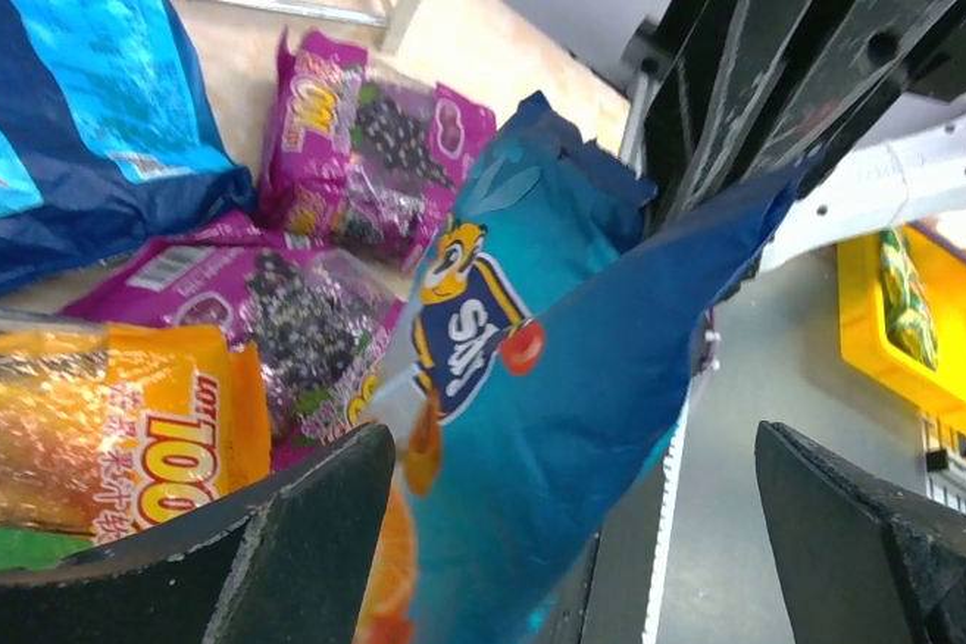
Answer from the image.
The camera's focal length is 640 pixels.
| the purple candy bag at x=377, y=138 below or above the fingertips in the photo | Above |
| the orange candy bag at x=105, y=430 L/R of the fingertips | Left |
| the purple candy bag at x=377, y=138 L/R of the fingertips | Left |
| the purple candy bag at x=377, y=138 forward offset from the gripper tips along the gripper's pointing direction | 0.283 m |
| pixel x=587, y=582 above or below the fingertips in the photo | Below |
